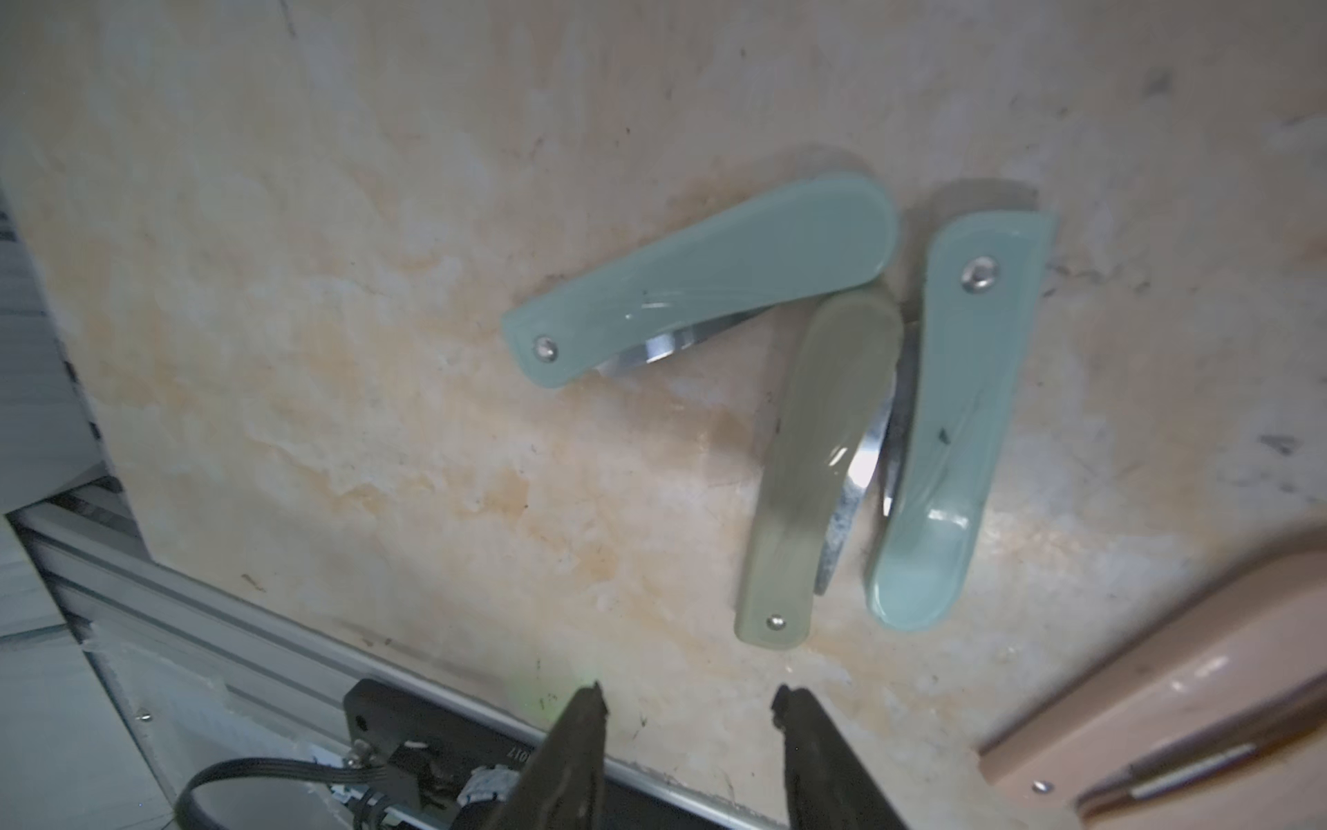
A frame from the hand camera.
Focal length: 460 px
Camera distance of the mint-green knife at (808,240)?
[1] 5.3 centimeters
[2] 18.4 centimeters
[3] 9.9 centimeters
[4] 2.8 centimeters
3
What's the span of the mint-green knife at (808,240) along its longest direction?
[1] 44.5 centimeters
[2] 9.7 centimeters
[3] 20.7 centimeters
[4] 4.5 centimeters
2
